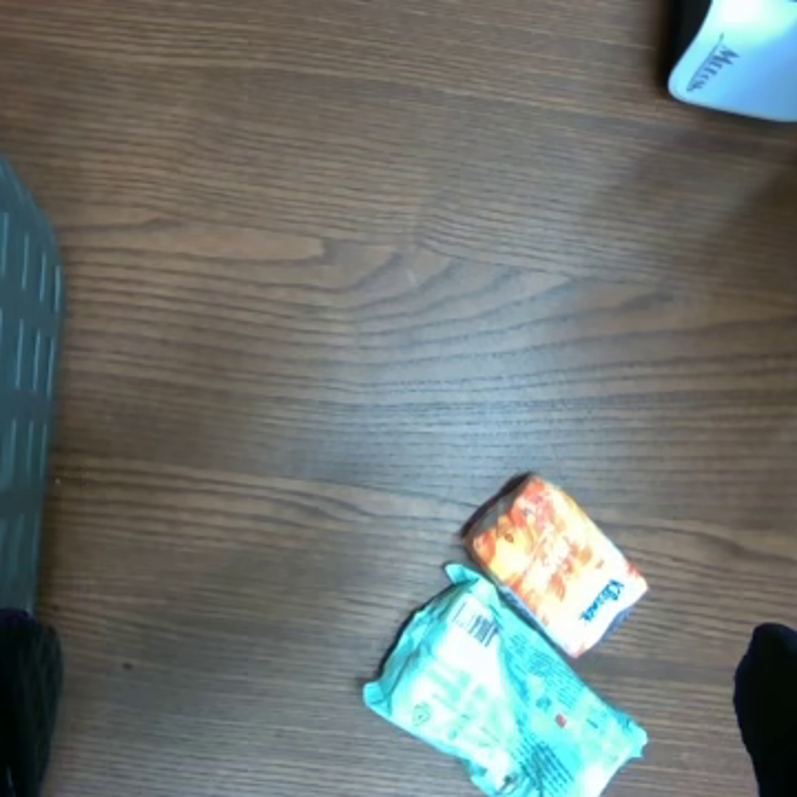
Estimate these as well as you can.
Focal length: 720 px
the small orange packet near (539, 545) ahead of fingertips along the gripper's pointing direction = 8.0 in
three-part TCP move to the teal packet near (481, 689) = 1.7 in right, 7.8 in down, 6.8 in forward
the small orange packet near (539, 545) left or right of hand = right
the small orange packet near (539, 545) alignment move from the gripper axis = 2.7 in right, 5.4 in down
